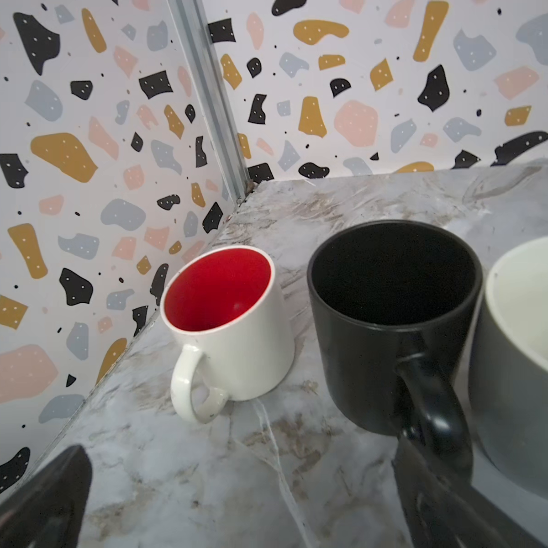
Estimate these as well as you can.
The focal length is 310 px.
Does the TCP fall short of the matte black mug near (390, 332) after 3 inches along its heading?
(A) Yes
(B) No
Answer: (B) No
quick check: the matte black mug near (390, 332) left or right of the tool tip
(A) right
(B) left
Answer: (A) right
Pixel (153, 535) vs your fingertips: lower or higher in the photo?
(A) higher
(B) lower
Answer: (B) lower
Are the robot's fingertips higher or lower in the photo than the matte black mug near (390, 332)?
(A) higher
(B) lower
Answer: (B) lower
